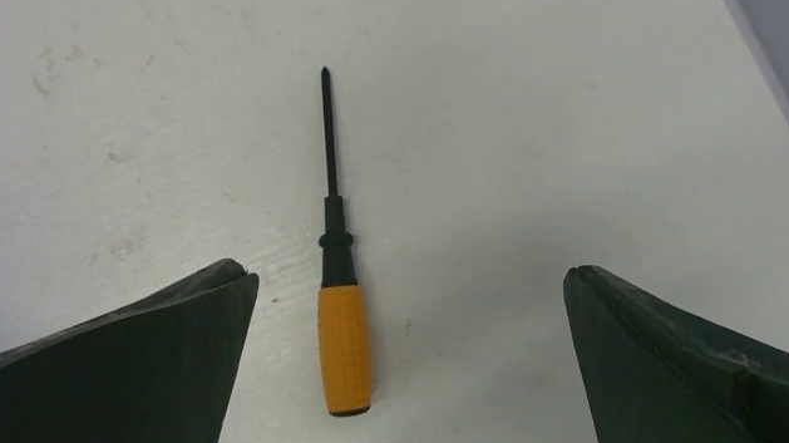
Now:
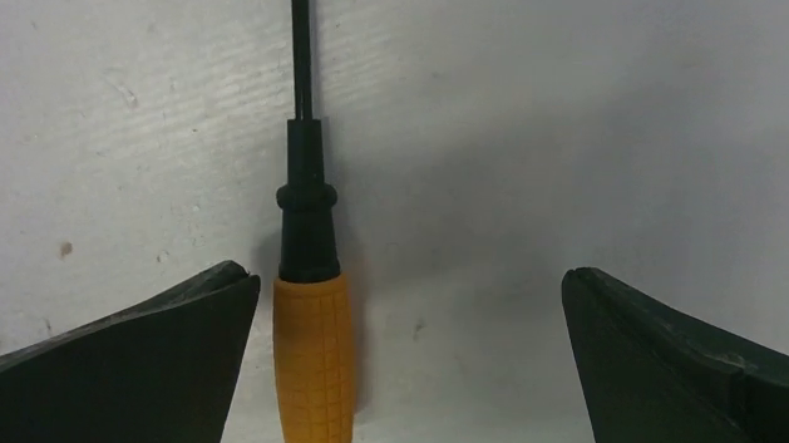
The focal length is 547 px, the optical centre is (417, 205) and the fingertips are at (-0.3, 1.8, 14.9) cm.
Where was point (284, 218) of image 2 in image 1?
[323, 253]
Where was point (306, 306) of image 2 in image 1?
[335, 300]
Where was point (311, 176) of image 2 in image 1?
[337, 226]
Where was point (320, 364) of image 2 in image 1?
[349, 337]
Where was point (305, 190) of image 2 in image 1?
[334, 233]
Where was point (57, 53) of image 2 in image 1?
[192, 176]
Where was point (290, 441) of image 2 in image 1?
[328, 396]
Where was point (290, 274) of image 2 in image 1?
[326, 283]
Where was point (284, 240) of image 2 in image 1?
[323, 266]
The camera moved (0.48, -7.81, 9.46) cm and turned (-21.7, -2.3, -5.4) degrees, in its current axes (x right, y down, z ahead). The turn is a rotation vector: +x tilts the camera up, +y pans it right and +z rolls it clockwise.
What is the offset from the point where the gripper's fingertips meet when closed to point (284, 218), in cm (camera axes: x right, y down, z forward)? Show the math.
Same point in image 1: (323, 253)
Lens distortion: small
Without the rotation = (323, 253) rotated by (21.7, 2.3, 5.4) degrees = (348, 33)
Disparity in y = 33 - 218 = -185 px
Pixels from centre = 33 - 205 = -172 px
Depth = (focal length × move down - pixels from centre × move ahead) / disparity = (547 × (-7.81) - (-172) × 9.46) / (-185) = (-4272.07 - (-1627.12)) / (-185) = -2644.95 / (-185) = 14.3 cm
Right of the camera = (x - centre x) × depth / focal length = (284 - 417) × 14.3 / 547 = -3.5 cm
Down from the camera = (y - centre y) × depth / focal length = (218 - 205) × 14.3 / 547 = 0.3 cm
From the fingertips = (right, down, depth) - fingertips = (-3.5, 0.3, 14.3) - (-0.3, 1.8, 14.9) = (-3.2, -1.5, -0.6) cm
Between the fingers? maybe
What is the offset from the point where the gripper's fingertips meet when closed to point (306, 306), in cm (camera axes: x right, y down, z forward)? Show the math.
Same point in image 1: (335, 300)
Lens distortion: small
Without the rotation = (335, 300) rotated by (21.7, 2.3, 5.4) degrees = (358, 83)
Disparity in y = 83 - 306 = -223 px
Pixels from centre = 83 - 205 = -122 px
Depth = (focal length × move down - pixels from centre × move ahead) / disparity = (547 × (-7.81) - (-122) × 9.46) / (-223) = (-4272.07 - (-1154.12)) / (-223) = -3117.95 / (-223) = 14.0 cm
Right of the camera = (x - centre x) × depth / focal length = (306 - 417) × 14.0 / 547 = -2.8 cm
Down from the camera = (y - centre y) × depth / focal length = (306 - 205) × 14.0 / 547 = 2.6 cm
From the fingertips = (right, down, depth) - fingertips = (-2.8, 2.6, 14.0) - (-0.3, 1.8, 14.9) = (-2.5, 0.8, -0.9) cm
Between the fingers? maybe
